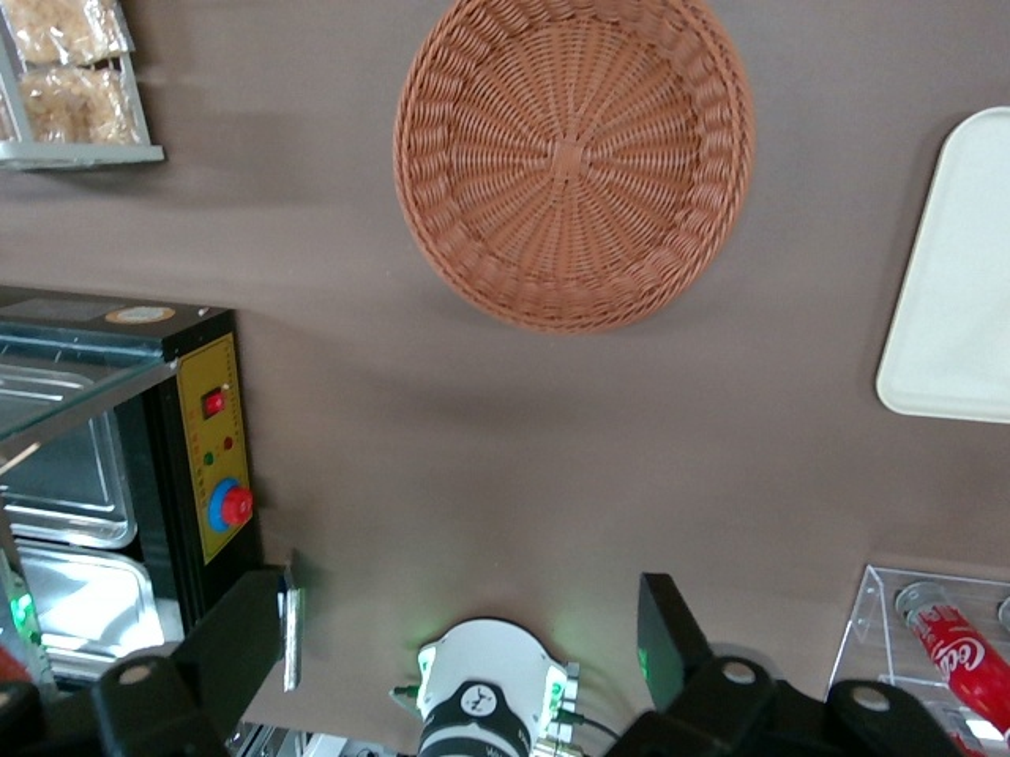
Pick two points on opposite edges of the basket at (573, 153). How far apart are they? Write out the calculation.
Physical size ≈ 29.0 cm
Opposite edges: (395, 166), (750, 166)
Size in pixels = 750 - 395 = 355 px
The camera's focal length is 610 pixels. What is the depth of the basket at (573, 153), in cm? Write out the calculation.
Distance = focal length × physical size / size in pixels = 610 × 29.0 / 355 = 49.8 cm
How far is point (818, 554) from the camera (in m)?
0.656
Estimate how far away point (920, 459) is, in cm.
60.2
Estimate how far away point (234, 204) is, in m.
0.607
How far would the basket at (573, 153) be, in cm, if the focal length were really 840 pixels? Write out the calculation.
Distance = focal length × physical size / size in pixels = 840 × 29.0 / 355 = 68.6 cm
